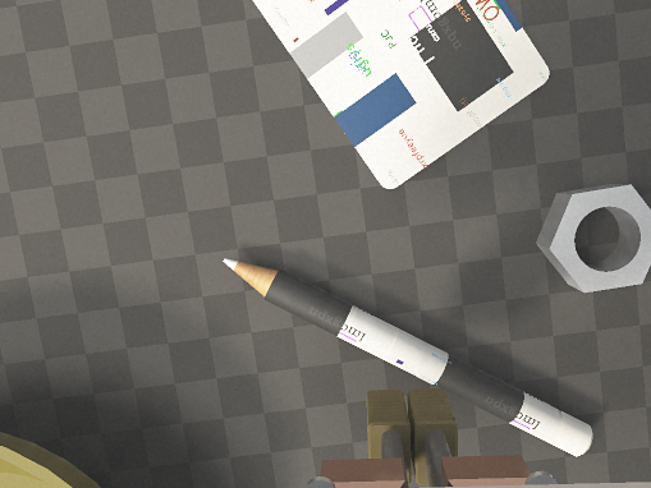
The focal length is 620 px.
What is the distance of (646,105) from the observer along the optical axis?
163 mm

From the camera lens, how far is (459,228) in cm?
17.0

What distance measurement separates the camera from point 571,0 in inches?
6.37

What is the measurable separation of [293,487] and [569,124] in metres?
0.130

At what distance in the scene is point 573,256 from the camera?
15.5 centimetres

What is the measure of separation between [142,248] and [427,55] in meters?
0.095

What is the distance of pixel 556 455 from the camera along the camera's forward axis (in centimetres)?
17.5

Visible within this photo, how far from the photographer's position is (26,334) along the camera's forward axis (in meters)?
0.182

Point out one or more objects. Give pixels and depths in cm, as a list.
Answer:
- pen (417, 357): 16.5 cm
- card (397, 46): 16.5 cm
- nut (628, 248): 16.0 cm

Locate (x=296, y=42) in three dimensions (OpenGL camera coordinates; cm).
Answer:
(-0.8, 5.4, -16.7)

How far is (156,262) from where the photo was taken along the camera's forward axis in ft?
0.582

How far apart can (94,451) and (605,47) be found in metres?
0.183

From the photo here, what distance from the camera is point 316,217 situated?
173 mm

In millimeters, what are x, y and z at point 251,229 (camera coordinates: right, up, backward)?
(-21, 4, -174)

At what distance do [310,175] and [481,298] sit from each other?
0.059 m
